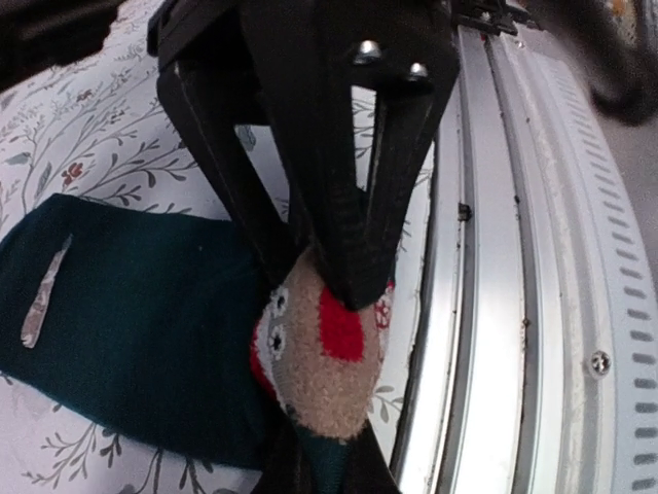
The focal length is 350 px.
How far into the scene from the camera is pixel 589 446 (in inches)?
3.50

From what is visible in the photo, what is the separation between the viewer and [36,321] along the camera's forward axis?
105 millimetres

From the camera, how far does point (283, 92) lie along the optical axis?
0.213ft

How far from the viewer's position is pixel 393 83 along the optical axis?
0.274ft

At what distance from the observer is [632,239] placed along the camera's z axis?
140 mm

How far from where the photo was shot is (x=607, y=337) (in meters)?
0.112

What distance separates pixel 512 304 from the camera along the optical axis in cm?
12.3

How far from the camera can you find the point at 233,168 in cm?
9.1

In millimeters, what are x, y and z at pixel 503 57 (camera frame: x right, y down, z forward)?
(146, -153, 237)

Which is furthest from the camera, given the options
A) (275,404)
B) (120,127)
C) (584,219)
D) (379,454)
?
(120,127)

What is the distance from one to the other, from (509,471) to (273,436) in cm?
7.9

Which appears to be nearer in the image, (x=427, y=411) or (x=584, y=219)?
(x=427, y=411)

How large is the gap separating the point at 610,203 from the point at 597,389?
0.111 meters

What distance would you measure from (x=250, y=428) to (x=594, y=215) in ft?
0.613

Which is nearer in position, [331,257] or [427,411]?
[331,257]

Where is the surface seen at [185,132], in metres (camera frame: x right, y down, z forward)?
(-0.040, -0.031, 0.091)

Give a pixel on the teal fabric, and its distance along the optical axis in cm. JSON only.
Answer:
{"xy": [135, 310], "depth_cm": 11.2}

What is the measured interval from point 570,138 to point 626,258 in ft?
0.294
